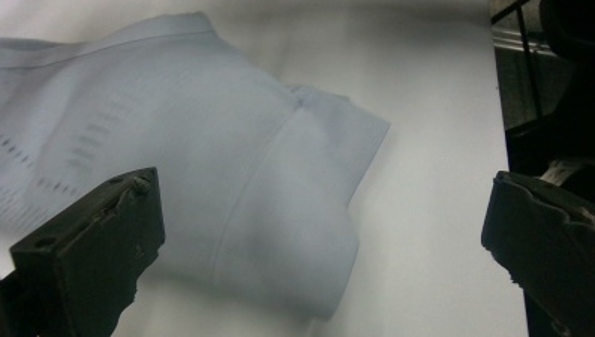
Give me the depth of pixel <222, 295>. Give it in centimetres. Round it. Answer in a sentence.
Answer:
The range from the camera to pixel <222, 295> is 18 centimeters.
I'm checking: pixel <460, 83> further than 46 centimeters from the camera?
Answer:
No
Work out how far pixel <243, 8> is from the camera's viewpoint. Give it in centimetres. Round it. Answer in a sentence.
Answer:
Judging by eye, pixel <243, 8> is 28 centimeters from the camera.
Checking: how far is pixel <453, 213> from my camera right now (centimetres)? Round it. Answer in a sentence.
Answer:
In camera coordinates, pixel <453, 213> has a depth of 20 centimeters.
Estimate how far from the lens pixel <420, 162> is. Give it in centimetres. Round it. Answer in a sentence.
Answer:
From where the picture was taken, pixel <420, 162> is about 22 centimeters away.
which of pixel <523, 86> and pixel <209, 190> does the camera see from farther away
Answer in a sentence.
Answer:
Of pixel <523, 86> and pixel <209, 190>, the one farther from the camera is pixel <523, 86>.
